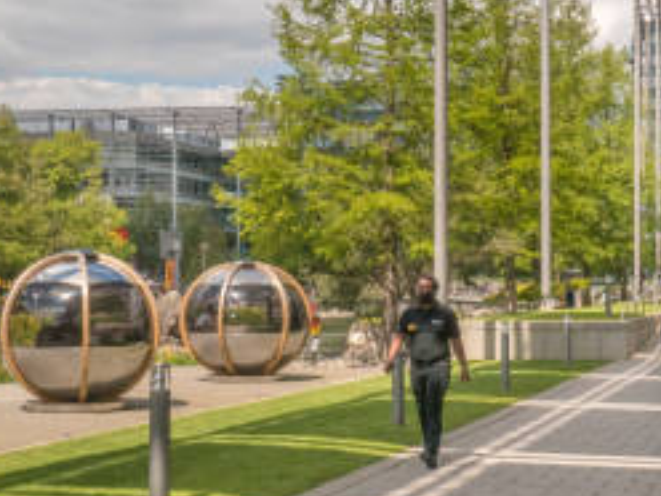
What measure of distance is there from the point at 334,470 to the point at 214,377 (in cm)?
1238

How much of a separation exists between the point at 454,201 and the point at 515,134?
4.57 meters

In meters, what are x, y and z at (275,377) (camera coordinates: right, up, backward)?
(-0.96, -2.29, -23.86)

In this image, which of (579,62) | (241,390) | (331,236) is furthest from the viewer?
(579,62)

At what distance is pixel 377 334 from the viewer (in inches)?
1120

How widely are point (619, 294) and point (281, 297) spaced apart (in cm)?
4610

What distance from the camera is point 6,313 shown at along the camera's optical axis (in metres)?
18.0

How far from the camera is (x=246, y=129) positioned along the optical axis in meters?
30.2

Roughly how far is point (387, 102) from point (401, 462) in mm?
16973

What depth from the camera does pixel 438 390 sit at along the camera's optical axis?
11.7 metres

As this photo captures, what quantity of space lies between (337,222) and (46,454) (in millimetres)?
14465

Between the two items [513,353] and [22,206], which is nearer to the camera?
[513,353]

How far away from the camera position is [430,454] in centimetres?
1187

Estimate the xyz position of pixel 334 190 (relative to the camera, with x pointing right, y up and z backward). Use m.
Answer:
(0.09, 1.18, -27.56)

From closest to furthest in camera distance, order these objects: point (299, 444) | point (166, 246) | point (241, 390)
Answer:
point (299, 444) → point (241, 390) → point (166, 246)

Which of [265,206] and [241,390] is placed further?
[265,206]

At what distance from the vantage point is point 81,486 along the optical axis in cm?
1080

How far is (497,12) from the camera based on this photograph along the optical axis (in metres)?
34.4

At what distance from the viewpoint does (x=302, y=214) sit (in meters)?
28.4

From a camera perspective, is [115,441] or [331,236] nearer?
[115,441]

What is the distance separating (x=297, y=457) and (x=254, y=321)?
10783 mm

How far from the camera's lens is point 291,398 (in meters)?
19.4

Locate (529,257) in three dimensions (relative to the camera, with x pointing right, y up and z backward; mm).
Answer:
(5047, -237, -33695)
